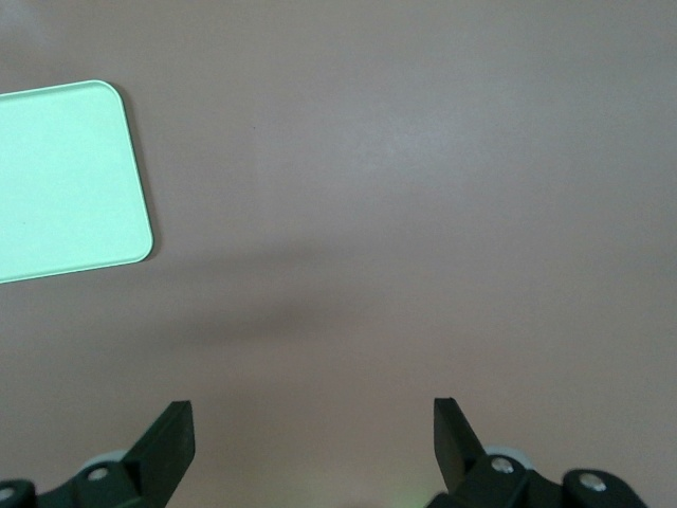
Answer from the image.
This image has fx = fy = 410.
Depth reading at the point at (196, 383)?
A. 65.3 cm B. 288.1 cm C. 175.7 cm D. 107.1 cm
A.
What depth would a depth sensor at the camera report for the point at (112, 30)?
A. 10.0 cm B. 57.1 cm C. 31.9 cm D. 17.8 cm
B.
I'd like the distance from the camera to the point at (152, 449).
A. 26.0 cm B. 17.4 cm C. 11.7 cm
C.
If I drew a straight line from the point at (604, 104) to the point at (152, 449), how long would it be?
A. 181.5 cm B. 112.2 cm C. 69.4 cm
C.
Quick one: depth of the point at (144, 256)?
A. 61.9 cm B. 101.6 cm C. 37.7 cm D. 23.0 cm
A.
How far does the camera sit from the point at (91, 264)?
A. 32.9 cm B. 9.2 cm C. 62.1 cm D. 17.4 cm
C.
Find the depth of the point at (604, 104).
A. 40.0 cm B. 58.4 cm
B.
